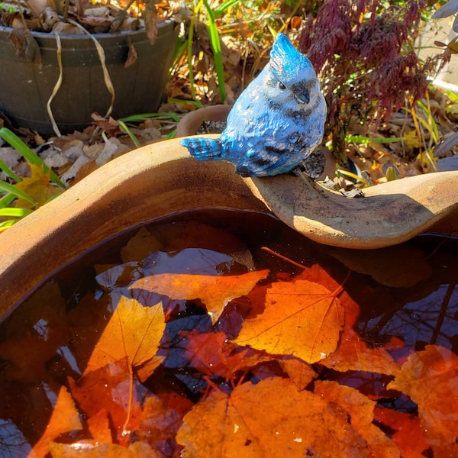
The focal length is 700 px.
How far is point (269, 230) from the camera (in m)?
0.50
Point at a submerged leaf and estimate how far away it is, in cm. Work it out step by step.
Position in the image: (201, 287)
Opposite edges: (130, 287), (264, 278)
Apparent size = sqrt((264 - 130)**2 + (287 - 278)**2) = 134 px
Actual size ~ 8.9 cm
Distance = focal length * actual size / apparent size = 700 * 8.9 / 134 = 46.5 cm
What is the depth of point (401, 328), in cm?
44.8
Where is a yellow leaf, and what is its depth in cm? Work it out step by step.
Position in the image: (295, 321)
Opposite edges: (233, 340), (343, 312)
Apparent size = sqrt((343 - 233)**2 + (340 - 312)**2) = 114 px
Actual size ~ 7.1 cm
Distance = focal length * actual size / apparent size = 700 * 7.1 / 114 = 43.6 cm
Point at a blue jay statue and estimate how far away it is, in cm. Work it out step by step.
Position in the image: (271, 118)
Opposite edges: (234, 164), (312, 66)
Apparent size = sqrt((312 - 234)**2 + (164 - 66)**2) = 125 px
Actual size ~ 7.7 cm
Distance = focal length * actual size / apparent size = 700 * 7.7 / 125 = 43.1 cm
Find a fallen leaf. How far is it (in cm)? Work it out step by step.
Position in the image: (268, 424)
Opposite edges: (184, 421), (359, 435)
Apparent size = sqrt((359 - 184)**2 + (435 - 421)**2) = 176 px
Actual size ~ 9.9 cm
Distance = focal length * actual size / apparent size = 700 * 9.9 / 176 = 39.4 cm
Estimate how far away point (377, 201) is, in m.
0.44
